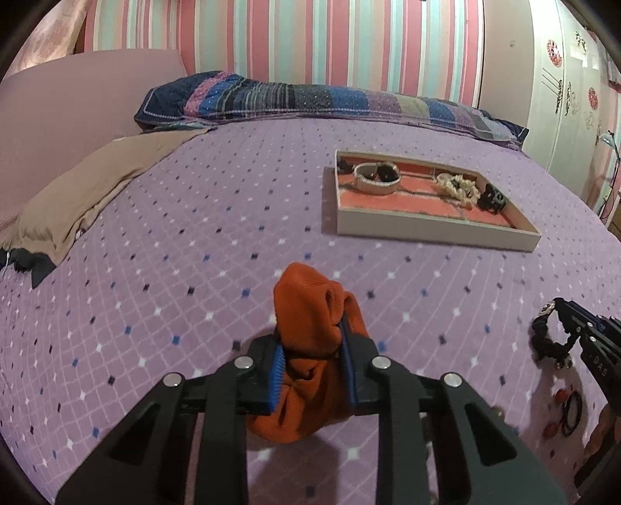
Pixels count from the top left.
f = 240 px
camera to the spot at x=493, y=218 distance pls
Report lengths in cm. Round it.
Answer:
33
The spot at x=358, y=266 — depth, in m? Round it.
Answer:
0.23
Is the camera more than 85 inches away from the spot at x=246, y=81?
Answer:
no
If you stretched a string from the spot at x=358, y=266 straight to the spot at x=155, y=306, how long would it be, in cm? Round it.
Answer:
20
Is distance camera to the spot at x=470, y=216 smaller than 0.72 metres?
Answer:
yes
